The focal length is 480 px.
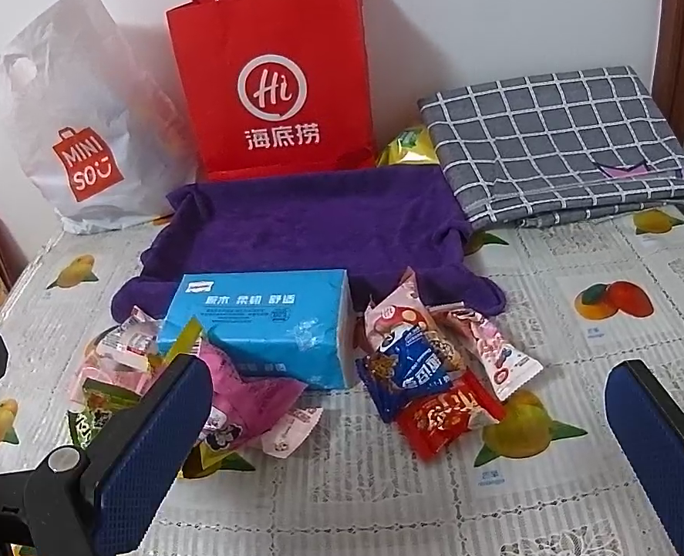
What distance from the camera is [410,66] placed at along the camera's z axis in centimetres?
60.6

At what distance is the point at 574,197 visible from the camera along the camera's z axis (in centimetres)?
48.3

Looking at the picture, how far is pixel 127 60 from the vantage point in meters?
0.52

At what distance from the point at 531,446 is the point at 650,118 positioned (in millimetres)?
517

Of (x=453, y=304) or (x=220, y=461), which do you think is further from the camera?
(x=453, y=304)

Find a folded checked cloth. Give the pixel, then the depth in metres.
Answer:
(554, 148), 0.549 metres

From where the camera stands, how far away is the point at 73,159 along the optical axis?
21.91 inches

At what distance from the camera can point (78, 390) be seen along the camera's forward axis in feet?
1.33

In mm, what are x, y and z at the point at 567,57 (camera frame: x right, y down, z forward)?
(324, -319, 580)

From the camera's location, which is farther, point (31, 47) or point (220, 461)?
point (31, 47)

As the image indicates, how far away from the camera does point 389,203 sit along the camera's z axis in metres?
0.56

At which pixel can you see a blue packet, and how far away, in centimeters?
[409,368], 34.3 centimeters

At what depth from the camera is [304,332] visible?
35.5cm

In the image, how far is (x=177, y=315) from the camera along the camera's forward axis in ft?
1.27

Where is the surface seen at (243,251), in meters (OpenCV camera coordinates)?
(-0.114, -0.029, 0.539)

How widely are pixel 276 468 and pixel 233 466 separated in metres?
0.03

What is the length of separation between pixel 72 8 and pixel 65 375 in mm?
405

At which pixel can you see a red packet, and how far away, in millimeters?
(448, 414), 322 millimeters

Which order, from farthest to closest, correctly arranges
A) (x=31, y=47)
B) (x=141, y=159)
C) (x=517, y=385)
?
1. (x=141, y=159)
2. (x=31, y=47)
3. (x=517, y=385)

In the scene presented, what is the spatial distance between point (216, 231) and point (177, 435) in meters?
0.51
